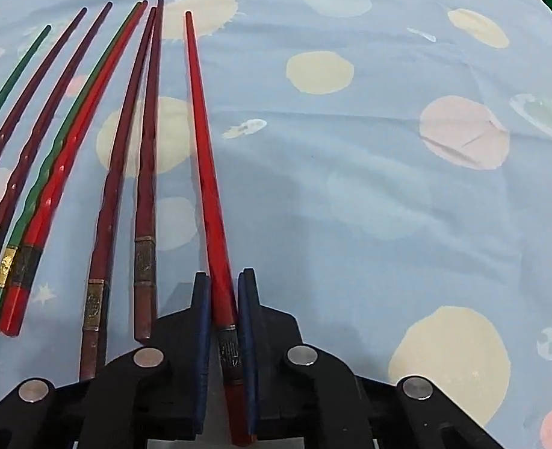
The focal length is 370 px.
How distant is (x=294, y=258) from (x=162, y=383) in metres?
0.071

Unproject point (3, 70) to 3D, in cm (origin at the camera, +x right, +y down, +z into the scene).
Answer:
(-19.8, -11.2, 20.3)

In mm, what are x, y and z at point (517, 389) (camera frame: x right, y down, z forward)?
(89, 61, 105)

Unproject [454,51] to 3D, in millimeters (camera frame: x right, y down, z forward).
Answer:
(111, -99, 188)

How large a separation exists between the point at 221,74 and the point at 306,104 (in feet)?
0.163

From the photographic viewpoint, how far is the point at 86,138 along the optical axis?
164 mm

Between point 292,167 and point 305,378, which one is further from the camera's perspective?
point 292,167

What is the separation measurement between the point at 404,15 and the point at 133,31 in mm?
179

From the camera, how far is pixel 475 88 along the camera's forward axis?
17.2 centimetres

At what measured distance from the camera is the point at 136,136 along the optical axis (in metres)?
0.163

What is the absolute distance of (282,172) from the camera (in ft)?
0.494

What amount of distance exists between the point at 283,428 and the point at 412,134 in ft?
0.441

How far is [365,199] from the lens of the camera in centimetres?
14.3

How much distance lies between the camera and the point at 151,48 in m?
0.195

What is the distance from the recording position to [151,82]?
181 millimetres

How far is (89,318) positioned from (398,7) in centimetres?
25.1

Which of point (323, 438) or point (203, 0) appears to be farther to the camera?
point (203, 0)

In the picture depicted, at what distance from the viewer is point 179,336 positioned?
0.292 ft

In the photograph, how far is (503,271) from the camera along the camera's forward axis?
4.97 inches

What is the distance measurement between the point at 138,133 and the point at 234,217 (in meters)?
0.067

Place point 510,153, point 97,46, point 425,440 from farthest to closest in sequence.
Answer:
1. point 97,46
2. point 510,153
3. point 425,440

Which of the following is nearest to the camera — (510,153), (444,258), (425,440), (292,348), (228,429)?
(425,440)

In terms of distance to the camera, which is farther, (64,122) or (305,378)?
(64,122)
